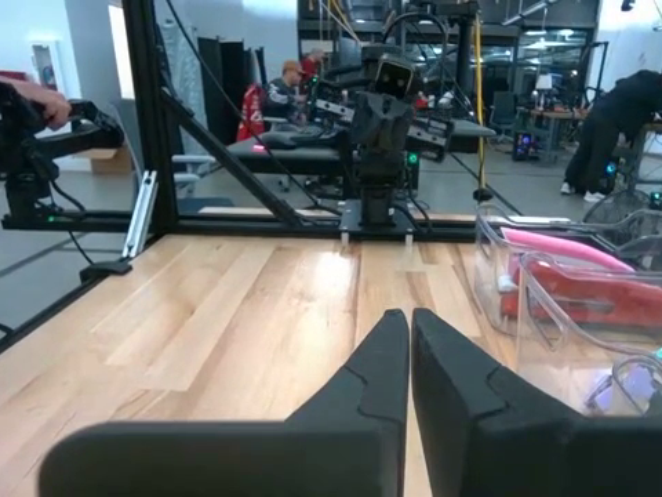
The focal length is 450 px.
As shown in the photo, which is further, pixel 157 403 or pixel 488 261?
pixel 488 261

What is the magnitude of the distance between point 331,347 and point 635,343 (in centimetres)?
32.0

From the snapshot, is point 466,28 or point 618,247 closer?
point 618,247

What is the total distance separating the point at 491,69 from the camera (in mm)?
5046

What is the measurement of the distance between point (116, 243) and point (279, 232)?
27.0cm

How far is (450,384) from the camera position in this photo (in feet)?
0.229

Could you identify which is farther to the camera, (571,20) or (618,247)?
(571,20)

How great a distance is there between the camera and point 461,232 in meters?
0.754

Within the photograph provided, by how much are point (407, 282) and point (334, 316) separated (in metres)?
0.134

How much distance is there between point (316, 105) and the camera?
0.573 m

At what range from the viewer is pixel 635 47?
172.87 inches

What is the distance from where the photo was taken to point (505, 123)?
5151 mm

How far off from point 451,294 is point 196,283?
12.97 inches

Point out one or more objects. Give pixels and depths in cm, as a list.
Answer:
- person (628, 111): 348.5 cm

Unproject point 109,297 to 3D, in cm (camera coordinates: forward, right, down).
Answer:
(56.6, -26.7, 6.0)

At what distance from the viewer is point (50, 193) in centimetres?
82.9

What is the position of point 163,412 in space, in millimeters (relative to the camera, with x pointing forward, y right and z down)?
(364, -131, 129)

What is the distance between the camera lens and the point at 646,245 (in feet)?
2.034
